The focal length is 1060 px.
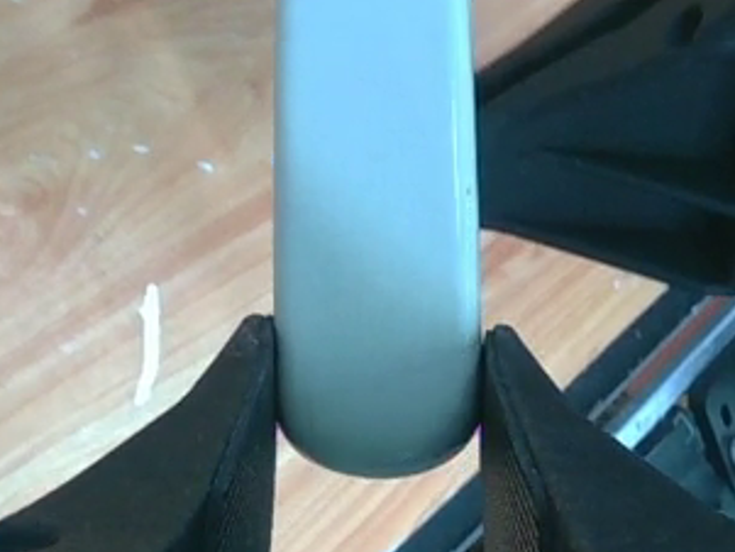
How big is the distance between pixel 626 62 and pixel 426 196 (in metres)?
0.08

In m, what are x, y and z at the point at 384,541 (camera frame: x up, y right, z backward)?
(-0.089, 0.006, -0.362)

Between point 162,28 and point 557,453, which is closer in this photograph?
point 557,453

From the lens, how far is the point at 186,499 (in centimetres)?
8.5

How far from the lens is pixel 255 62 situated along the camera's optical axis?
0.32m

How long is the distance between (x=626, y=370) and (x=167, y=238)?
212mm

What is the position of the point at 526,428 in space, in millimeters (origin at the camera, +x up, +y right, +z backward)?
(-15, 15, -103)

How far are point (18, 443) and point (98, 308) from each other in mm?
42

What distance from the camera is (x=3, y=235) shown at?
28.1 cm

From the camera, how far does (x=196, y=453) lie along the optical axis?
96 millimetres

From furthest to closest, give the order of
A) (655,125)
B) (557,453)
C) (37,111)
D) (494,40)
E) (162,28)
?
(494,40), (162,28), (37,111), (655,125), (557,453)

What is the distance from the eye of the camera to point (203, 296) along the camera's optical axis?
0.32m

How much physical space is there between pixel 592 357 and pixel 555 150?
0.21 m

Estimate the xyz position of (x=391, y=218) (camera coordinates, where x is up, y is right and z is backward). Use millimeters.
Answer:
(8, 3, -138)

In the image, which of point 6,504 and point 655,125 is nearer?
point 655,125

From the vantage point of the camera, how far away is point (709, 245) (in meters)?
0.23

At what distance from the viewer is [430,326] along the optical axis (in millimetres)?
136

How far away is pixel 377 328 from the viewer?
13.6cm

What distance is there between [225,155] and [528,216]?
119 mm

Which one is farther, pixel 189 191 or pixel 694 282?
pixel 189 191

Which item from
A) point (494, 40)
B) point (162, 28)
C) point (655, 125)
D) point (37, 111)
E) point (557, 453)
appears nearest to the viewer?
point (557, 453)

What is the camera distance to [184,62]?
0.31 meters

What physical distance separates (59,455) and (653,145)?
180 mm
